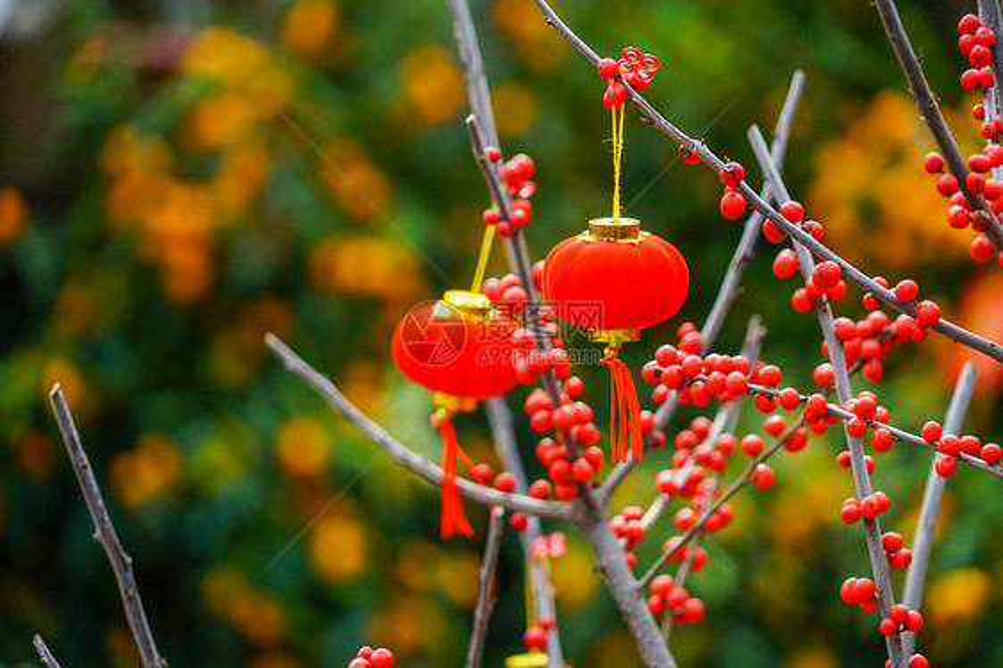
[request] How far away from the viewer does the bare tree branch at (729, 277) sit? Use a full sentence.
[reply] The camera sees the bare tree branch at (729, 277) at a depth of 53.5 centimetres.
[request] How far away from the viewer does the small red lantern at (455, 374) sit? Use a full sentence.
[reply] The camera sees the small red lantern at (455, 374) at a depth of 53.6 centimetres.
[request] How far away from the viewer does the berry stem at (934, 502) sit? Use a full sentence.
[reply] The camera sees the berry stem at (934, 502) at a depth of 48.1 centimetres.
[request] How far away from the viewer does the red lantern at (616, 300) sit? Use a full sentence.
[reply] The camera sees the red lantern at (616, 300) at a depth of 46.3 centimetres.
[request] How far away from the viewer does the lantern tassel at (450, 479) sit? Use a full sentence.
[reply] The camera sees the lantern tassel at (450, 479) at a depth of 53.7 centimetres.
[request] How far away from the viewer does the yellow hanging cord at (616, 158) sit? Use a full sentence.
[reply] The camera sees the yellow hanging cord at (616, 158) at a depth of 47.8 centimetres.
